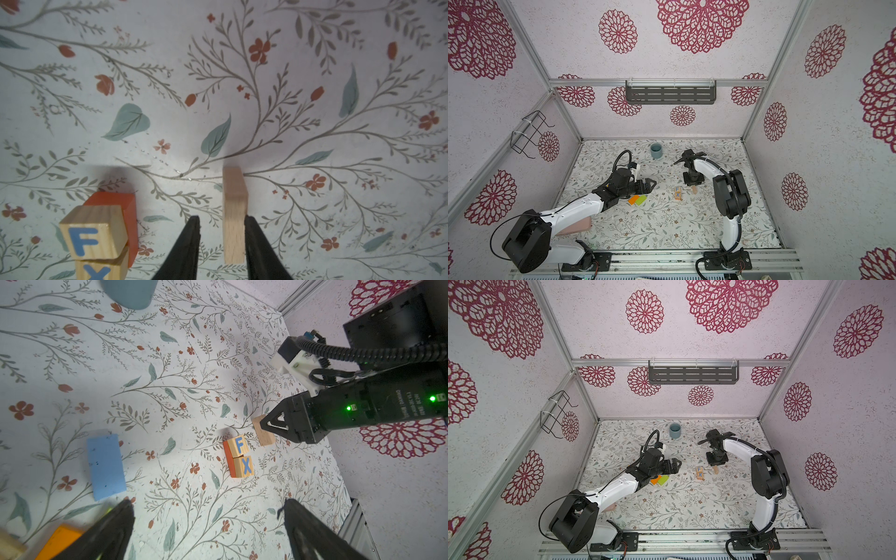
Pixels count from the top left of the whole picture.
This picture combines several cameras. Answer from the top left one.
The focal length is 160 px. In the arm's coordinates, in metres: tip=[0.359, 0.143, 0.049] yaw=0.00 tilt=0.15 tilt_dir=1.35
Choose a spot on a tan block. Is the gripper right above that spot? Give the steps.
Tan block: at (234, 213)
Where the gripper would land: (219, 188)
Error right in the picture ≈ 0.008 m
Error up in the picture ≈ 0.005 m (measured parallel to the ground, though from here the point appears below the landing spot)
Picture right, in the arm's axes = (cos(yaw), sin(yaw)) = (cos(0.00), sin(0.00)) = (1.000, 0.000)
Picture up, in the arm's axes = (-sin(yaw), cos(yaw)) = (0.000, 1.000)
Move = error right × picture right + error up × picture up = 0.008 × (1.000, 0.000) + 0.005 × (0.000, 1.000) = (0.008, 0.005) m
Goal = tip + move = (0.359, 0.143) + (0.008, 0.005) = (0.367, 0.148) m
Length of the move = √(0.008² + 0.005²) = 0.009 m
Lined up (within 0.02 m)? 0.009 < 0.02, so yes
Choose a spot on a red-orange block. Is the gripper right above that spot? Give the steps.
Red-orange block: at (114, 202)
Where the gripper would land: (219, 188)
Error right in the picture ≈ -0.078 m
Error up in the picture ≈ -0.002 m
Picture right, in the arm's axes = (cos(yaw), sin(yaw)) = (cos(0.00), sin(0.00)) = (1.000, 0.000)
Picture up, in the arm's axes = (-sin(yaw), cos(yaw)) = (0.000, 1.000)
Move = error right × picture right + error up × picture up = -0.078 × (1.000, 0.000) + (-0.002) × (0.000, 1.000) = (-0.078, -0.002) m
Goal = tip + move = (0.359, 0.143) + (-0.078, -0.002) = (0.281, 0.141) m
Length of the move = √((-0.078)² + (-0.002)²) = 0.078 m
Lined up (within 0.02 m)? 0.078 ≥ 0.02, so no
